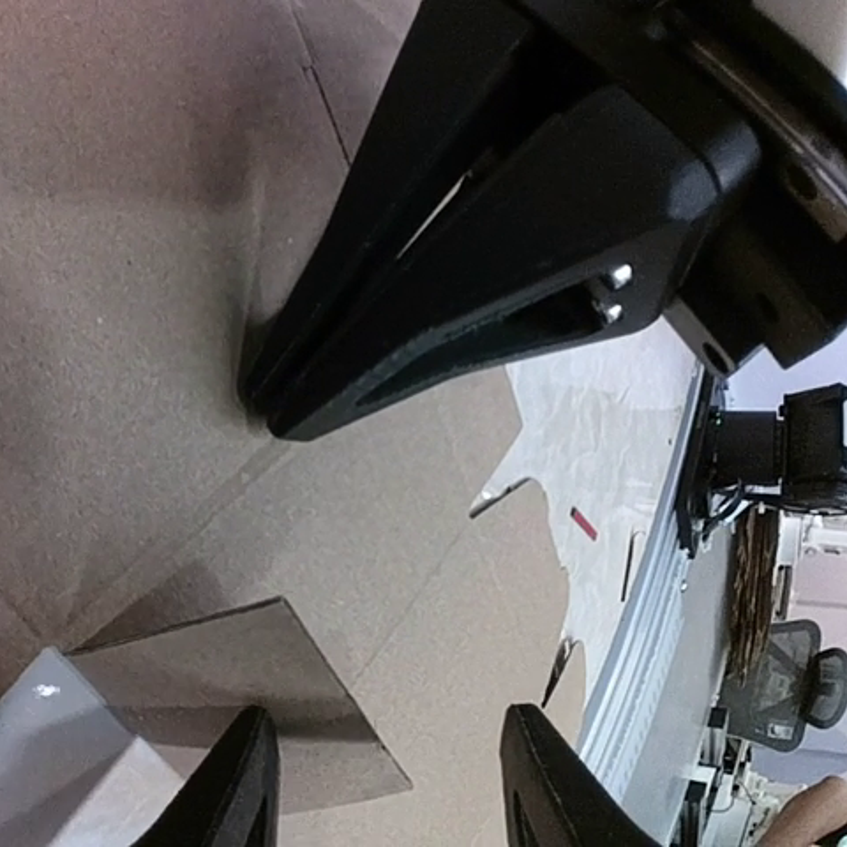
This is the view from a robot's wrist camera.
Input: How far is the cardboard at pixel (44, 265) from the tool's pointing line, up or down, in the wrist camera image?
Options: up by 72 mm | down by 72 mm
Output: up by 72 mm
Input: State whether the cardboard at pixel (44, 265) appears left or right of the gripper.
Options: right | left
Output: left
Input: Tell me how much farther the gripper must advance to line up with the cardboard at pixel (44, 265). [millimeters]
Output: 24 mm.
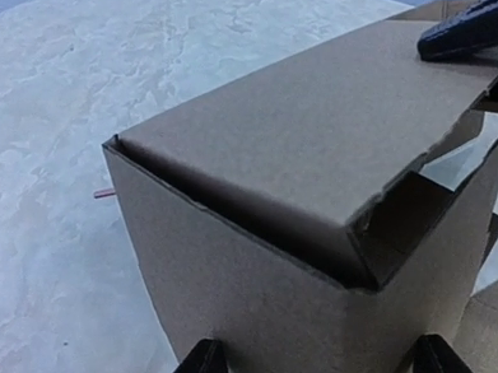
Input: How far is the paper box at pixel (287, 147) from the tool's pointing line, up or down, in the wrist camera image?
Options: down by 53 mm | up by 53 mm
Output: up by 53 mm
